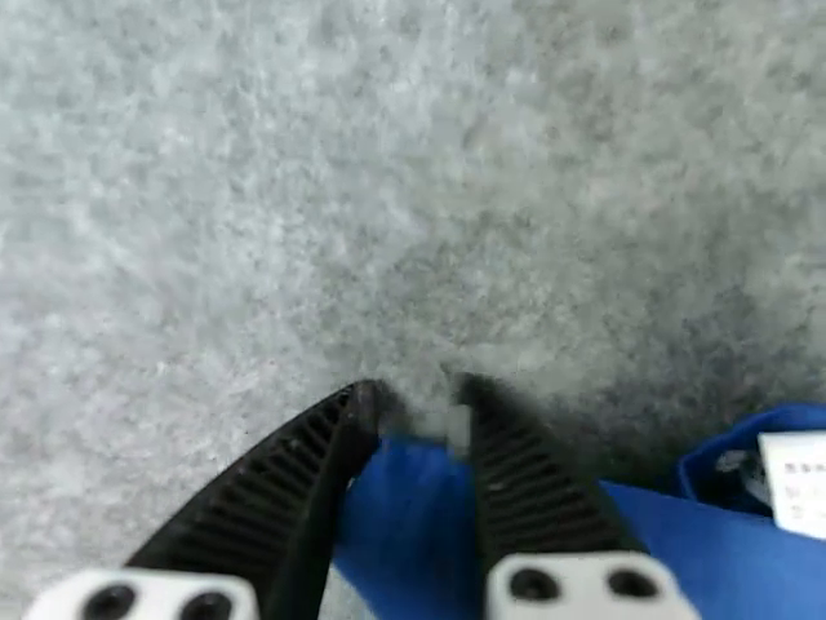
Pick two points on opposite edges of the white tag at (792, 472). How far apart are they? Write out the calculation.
Real size ≈ 1.8 cm
Edge pixels: (792, 433), (792, 531)
Size in pixels = 531 - 433 = 98 px
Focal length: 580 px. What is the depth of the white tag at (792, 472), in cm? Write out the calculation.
Distance = focal length * real size / size in pixels = 580 * 1.8 / 98 = 10.7 cm
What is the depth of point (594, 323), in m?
0.116
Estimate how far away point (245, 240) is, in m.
0.107
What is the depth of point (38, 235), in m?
0.104
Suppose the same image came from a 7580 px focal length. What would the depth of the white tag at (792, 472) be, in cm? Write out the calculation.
Distance = focal length * real size / size in pixels = 7580 * 1.8 / 98 = 139.2 cm
